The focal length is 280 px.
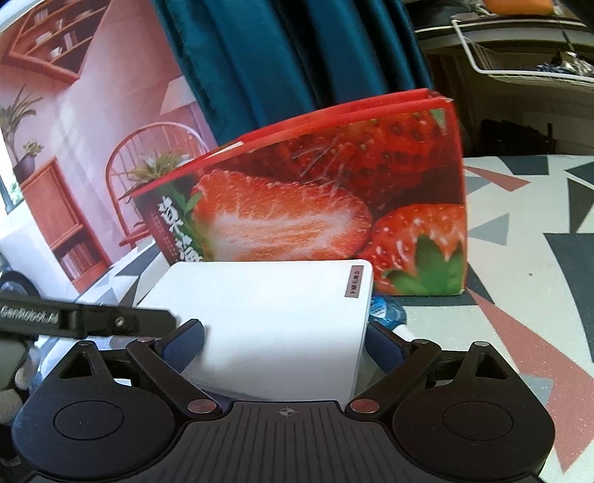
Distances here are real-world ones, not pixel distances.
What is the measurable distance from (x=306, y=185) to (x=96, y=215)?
0.985 m

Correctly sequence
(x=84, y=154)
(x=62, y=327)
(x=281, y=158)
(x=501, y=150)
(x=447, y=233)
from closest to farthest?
(x=62, y=327) → (x=447, y=233) → (x=281, y=158) → (x=501, y=150) → (x=84, y=154)

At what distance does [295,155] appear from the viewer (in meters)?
0.160

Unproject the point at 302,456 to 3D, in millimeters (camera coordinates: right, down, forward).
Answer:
(3, 36, 42)

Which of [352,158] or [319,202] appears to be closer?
[352,158]

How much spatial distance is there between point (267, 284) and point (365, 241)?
69 millimetres

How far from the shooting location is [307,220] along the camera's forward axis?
0.185 m

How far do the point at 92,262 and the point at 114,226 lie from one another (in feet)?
0.556

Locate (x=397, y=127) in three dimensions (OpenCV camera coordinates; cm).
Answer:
(5.8, -6.8, 12.4)

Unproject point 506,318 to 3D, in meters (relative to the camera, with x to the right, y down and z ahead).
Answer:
(0.139, 0.037, 0.130)

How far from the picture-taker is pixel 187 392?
0.062 metres

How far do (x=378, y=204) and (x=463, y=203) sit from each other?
52 millimetres

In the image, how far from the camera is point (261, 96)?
0.473 m

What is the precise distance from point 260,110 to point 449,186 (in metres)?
0.472

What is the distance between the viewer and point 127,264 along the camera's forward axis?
0.501m

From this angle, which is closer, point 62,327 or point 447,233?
point 62,327

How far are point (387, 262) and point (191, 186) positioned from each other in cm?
16.3

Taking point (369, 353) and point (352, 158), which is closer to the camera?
point (369, 353)

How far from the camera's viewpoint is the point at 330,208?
6.77 inches

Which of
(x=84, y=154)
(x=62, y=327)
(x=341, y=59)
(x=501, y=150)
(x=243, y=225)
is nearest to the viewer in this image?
(x=62, y=327)

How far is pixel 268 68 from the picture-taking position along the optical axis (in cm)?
42.7

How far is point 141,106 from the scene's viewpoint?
2.607ft

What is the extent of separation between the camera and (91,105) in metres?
0.702
